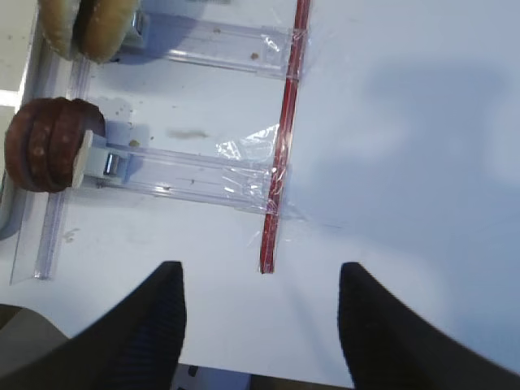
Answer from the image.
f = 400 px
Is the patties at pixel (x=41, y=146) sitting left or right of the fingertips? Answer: Left.
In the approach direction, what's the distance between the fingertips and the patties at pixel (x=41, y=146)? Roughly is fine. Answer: 0.14 meters.
